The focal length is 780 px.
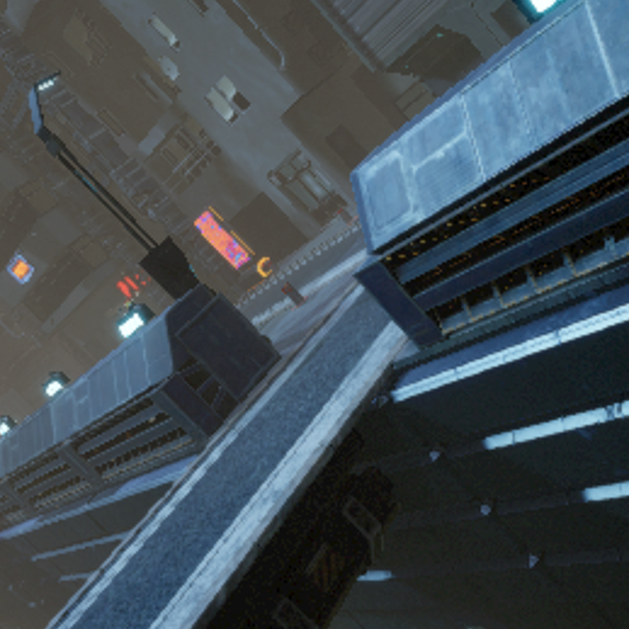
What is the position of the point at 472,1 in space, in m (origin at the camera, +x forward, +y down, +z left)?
(17.21, -7.40, -3.71)

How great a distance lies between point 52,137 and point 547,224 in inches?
462

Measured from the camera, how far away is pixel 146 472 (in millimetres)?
16682

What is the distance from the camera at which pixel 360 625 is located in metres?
15.0

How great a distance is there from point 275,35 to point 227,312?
13852mm

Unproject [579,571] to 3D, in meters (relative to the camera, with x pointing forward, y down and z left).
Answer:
(9.15, 2.99, -3.15)

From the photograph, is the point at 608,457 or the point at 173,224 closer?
the point at 608,457

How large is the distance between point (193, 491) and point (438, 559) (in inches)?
139

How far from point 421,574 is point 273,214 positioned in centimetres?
2017

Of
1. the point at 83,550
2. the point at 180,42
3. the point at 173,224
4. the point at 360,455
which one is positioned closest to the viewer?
the point at 360,455

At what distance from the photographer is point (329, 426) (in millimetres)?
9359

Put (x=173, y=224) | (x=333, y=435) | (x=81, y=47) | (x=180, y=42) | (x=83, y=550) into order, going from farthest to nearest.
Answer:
1. (x=81, y=47)
2. (x=173, y=224)
3. (x=180, y=42)
4. (x=83, y=550)
5. (x=333, y=435)

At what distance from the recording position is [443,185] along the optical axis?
286 inches

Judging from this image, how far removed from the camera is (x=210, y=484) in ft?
37.2

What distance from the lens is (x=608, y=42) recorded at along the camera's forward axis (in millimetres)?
5465

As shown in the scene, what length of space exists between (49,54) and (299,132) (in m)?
12.8

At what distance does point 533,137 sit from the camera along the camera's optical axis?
6225 millimetres

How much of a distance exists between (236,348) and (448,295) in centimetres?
713

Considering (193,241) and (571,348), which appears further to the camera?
(193,241)

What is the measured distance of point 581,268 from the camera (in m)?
6.67

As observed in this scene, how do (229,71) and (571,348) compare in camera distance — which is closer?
(571,348)

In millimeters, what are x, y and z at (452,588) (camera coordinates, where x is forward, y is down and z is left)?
(11338, 3790, -2040)

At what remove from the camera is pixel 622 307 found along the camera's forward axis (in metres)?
6.19
